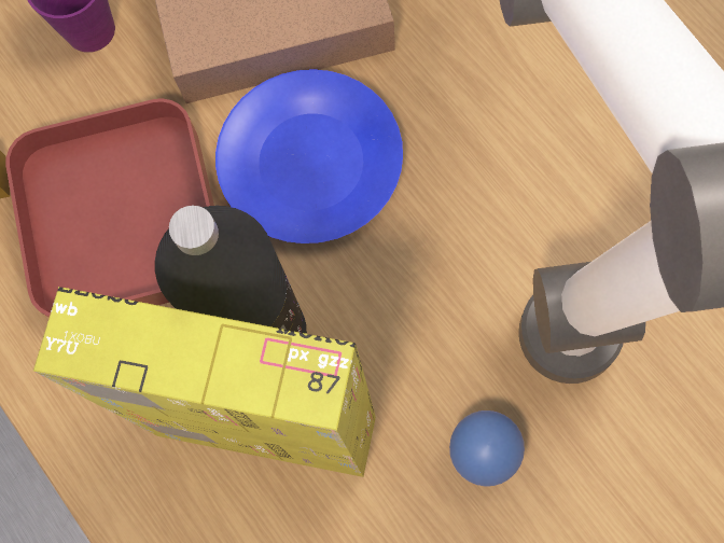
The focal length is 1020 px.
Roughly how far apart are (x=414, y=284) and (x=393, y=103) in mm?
194

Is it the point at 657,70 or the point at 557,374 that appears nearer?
the point at 657,70

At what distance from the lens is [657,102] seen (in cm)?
48.1

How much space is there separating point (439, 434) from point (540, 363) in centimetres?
11.5

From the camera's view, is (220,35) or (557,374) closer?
(557,374)

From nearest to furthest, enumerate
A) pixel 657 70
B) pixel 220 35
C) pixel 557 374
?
pixel 657 70 < pixel 557 374 < pixel 220 35

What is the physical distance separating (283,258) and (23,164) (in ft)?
0.923

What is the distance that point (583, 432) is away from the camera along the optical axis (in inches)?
36.78

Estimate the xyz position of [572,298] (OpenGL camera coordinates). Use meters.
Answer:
(0.161, -0.021, -0.770)

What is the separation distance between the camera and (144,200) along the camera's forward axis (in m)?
1.019

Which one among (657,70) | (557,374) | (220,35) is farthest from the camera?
(220,35)

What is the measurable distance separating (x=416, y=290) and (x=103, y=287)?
11.91 inches

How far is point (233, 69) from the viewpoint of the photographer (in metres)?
1.009

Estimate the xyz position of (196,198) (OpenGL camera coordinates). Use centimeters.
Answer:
(-16.4, 7.2, -101.7)

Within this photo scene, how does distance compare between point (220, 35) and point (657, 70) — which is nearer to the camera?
point (657, 70)

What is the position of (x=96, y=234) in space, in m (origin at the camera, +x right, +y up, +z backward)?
(-0.261, 0.037, -1.012)

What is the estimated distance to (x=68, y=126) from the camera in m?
1.015

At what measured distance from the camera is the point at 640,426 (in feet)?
3.061

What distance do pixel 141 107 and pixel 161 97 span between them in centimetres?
4.4

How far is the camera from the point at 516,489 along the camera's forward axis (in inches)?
36.33

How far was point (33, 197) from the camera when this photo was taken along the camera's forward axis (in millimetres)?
1026

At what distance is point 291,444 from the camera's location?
0.770 m

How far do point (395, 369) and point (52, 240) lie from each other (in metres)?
0.361
